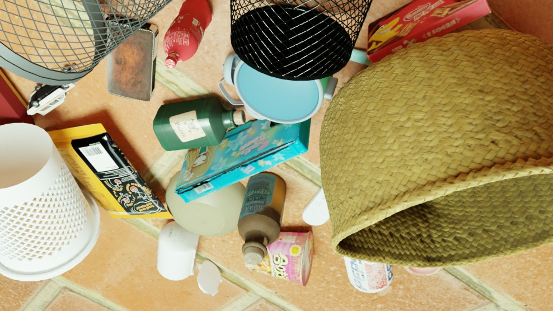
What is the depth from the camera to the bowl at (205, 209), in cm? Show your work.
Edge pixels: (165, 199), (240, 212)
Actual size across the line of sight ≈ 13.3 cm
Size in pixels = sqrt((240 - 165)^2 + (212 - 199)^2) = 76 px
Focal length ≈ 510 px
Depth = focal length * actual size / size in pixels = 510 * 13.3 / 76 = 89.2 cm
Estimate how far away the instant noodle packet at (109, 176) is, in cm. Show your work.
Edge pixels: (47, 132), (171, 218)
Actual size across the line of sight ≈ 26.0 cm
Size in pixels = sqrt((171 - 47)^2 + (218 - 132)^2) = 151 px
Depth = focal length * actual size / size in pixels = 510 * 26.0 / 151 = 87.8 cm
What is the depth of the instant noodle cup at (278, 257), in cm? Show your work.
Edge pixels: (245, 265), (311, 265)
Actual size across the line of sight ≈ 11.8 cm
Size in pixels = 311 - 245 = 66 px
Depth = focal length * actual size / size in pixels = 510 * 11.8 / 66 = 91.2 cm
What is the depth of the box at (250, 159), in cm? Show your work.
Edge pixels: (178, 179), (310, 123)
Actual size across the line of sight ≈ 21.4 cm
Size in pixels = sqrt((310 - 178)^2 + (179 - 123)^2) = 143 px
Depth = focal length * actual size / size in pixels = 510 * 21.4 / 143 = 76.3 cm
